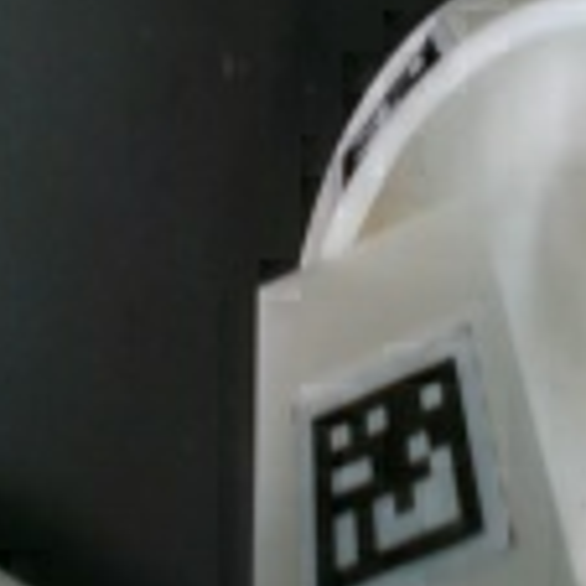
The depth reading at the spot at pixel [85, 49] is 15.7 centimetres.
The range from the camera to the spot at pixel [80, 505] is 17.2 centimetres.
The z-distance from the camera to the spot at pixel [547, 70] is 14.1 centimetres.
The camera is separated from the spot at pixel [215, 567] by 17.2 centimetres.
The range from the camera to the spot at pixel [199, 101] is 15.7 centimetres.
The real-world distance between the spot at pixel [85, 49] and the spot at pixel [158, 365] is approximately 3.7 centimetres.
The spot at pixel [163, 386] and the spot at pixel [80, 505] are 2.3 centimetres apart.
